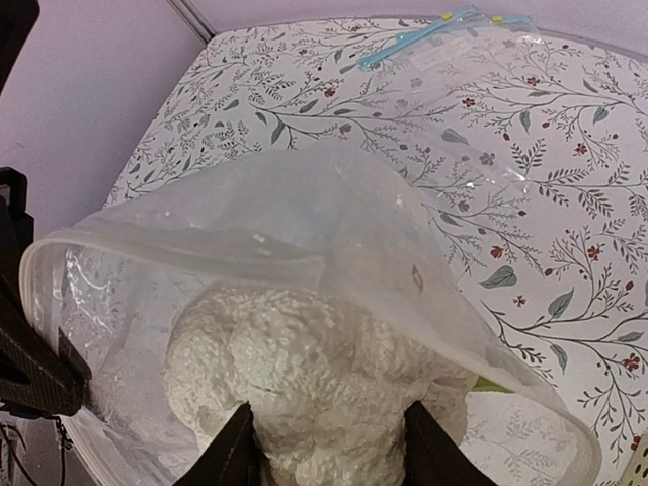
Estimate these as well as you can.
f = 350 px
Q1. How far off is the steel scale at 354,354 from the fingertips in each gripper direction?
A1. Not found.

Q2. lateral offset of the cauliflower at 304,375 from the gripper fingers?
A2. Left 0.6 cm.

